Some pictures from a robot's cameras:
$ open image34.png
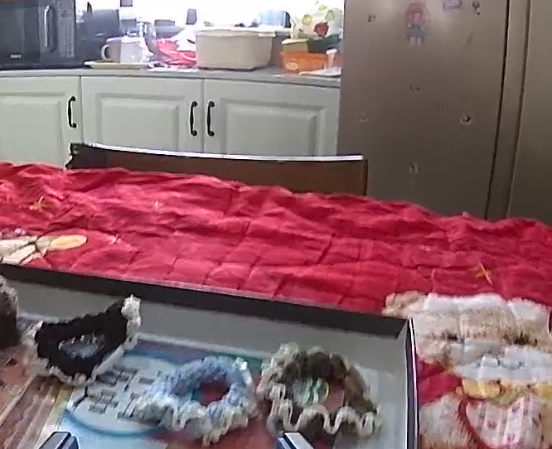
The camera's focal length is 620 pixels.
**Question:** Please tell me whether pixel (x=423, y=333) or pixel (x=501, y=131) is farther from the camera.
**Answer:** Pixel (x=501, y=131)

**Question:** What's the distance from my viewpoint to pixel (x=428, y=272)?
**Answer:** Around 54.0cm

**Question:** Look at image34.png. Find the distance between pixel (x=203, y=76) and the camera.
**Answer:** Around 191.0cm

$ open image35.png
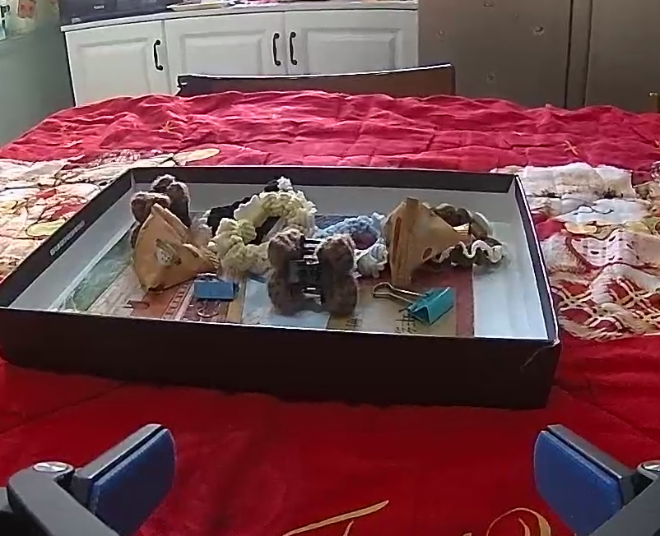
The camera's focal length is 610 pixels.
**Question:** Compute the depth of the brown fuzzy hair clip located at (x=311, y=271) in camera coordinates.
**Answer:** Around 35.1cm

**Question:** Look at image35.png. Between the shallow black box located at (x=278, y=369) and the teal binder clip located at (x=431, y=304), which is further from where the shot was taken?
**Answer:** The teal binder clip

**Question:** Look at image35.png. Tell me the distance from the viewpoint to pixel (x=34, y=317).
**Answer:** Around 31.1cm

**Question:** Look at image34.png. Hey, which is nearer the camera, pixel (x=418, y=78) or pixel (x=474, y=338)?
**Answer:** Pixel (x=474, y=338)

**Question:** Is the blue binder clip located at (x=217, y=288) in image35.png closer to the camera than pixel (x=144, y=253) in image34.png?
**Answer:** Yes

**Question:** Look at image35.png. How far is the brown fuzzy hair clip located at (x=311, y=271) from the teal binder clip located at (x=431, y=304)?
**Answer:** Around 7.1cm

